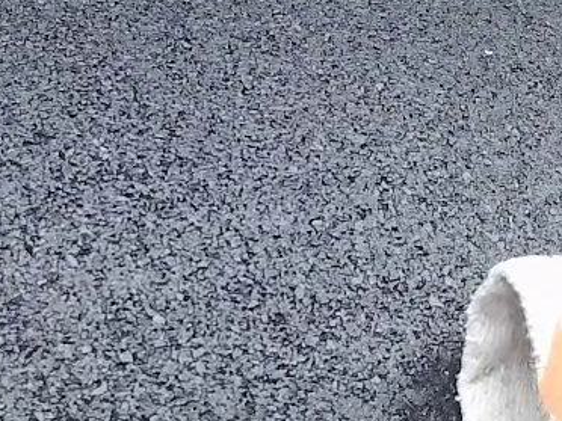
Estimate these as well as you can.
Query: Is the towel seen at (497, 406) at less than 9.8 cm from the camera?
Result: No
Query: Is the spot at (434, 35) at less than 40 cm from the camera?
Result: Yes
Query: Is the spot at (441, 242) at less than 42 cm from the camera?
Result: Yes
